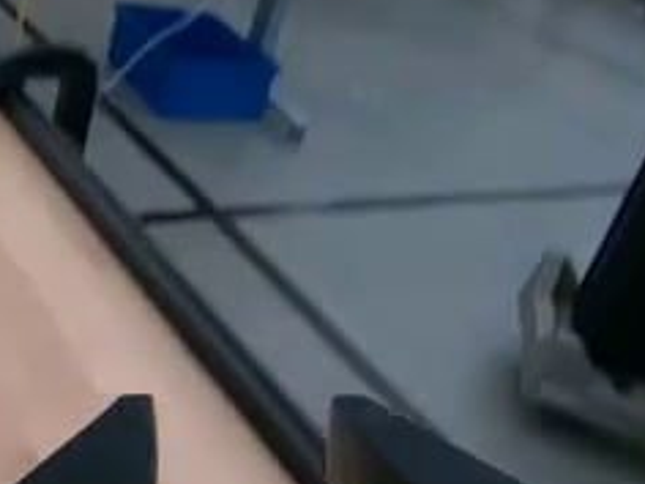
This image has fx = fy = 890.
1. i need the depth for the point at (293, 149)
298 centimeters
2. i need the depth for the point at (250, 244)
232 centimeters
3. i need the depth for the point at (75, 181)
58 centimeters
